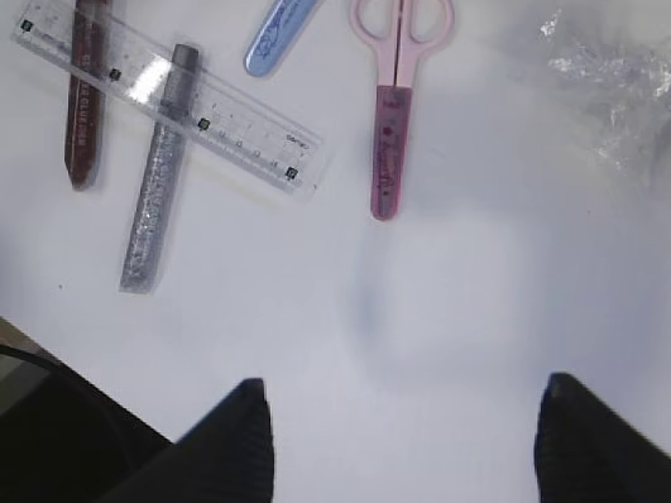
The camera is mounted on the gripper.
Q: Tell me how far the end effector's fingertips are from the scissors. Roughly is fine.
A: 24 cm
